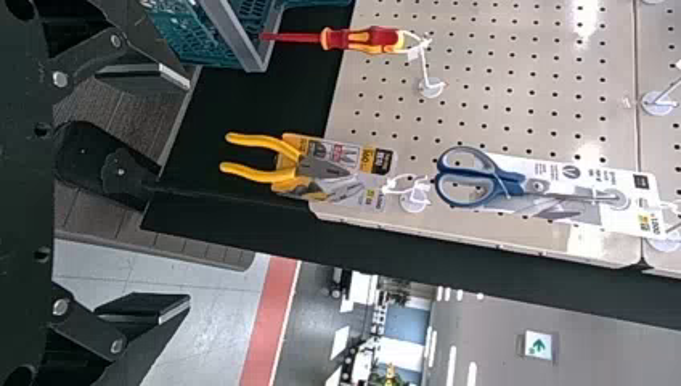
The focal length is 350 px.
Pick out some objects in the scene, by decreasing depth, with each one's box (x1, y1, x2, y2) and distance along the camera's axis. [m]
green exit sign: [524, 330, 554, 362]; 3.158 m
white pegboard hook: [402, 31, 447, 98]; 0.487 m
beige pegboard: [312, 0, 641, 267]; 0.469 m
white pegboard hook: [381, 174, 432, 214]; 0.442 m
white pegboard hook: [641, 60, 681, 116]; 0.436 m
red and yellow screwdriver: [260, 26, 405, 55]; 0.420 m
yellow-handled pliers: [220, 133, 350, 183]; 0.386 m
blue-handled scissors: [435, 146, 620, 207]; 0.349 m

